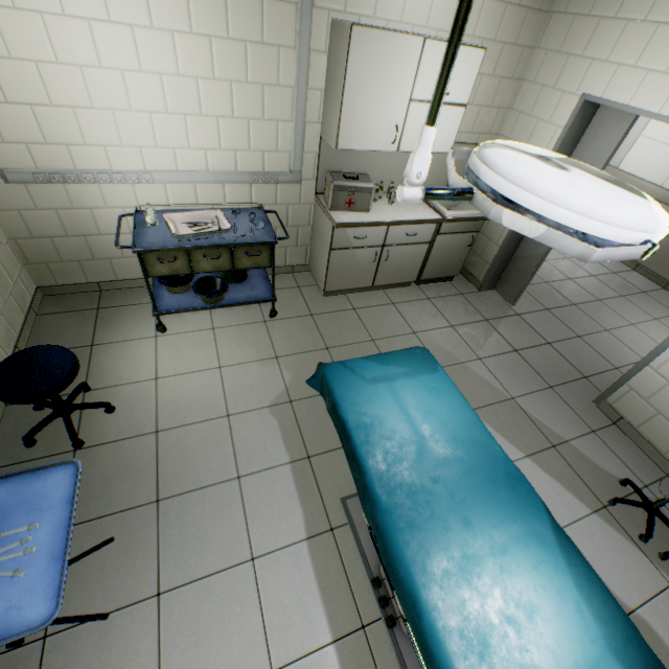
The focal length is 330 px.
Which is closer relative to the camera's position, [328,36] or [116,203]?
[328,36]

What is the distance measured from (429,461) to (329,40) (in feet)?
10.3

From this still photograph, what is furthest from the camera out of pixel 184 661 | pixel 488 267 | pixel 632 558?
pixel 488 267

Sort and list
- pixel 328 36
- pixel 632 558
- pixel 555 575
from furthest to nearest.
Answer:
pixel 328 36 > pixel 632 558 > pixel 555 575

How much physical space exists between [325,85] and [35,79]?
6.79 ft

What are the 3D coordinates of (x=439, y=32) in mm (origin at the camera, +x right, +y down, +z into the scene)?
(905, -2599, 2883)

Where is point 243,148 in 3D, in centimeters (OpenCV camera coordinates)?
(-81, -165, 298)

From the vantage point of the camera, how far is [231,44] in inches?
97.3

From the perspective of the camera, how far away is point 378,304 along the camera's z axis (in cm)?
387

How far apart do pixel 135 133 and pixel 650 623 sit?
4.85 metres

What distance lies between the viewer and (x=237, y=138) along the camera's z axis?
2.91 meters

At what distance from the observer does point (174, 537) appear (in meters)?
1.99

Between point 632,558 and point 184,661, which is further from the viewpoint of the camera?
point 632,558

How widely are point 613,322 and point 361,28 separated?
4.36 meters

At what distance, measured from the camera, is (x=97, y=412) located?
2482mm

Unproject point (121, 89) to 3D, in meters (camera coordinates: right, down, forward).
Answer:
(-1.55, -1.78, 2.43)

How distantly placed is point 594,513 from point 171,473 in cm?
303

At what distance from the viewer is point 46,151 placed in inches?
99.4

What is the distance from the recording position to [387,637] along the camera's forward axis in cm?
180

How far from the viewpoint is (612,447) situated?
9.47 feet

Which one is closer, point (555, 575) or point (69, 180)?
point (555, 575)

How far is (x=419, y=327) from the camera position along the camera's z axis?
368 centimetres

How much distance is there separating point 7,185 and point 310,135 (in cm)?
246
